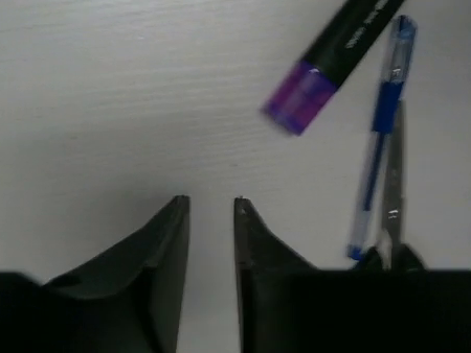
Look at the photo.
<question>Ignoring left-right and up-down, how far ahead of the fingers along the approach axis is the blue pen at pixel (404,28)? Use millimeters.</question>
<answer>119</answer>
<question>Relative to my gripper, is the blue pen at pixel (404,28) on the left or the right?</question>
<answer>right</answer>
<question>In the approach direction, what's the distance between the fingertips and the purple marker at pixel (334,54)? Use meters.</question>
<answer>0.096</answer>
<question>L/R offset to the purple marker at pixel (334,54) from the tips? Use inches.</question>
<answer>right: 2.4</answer>
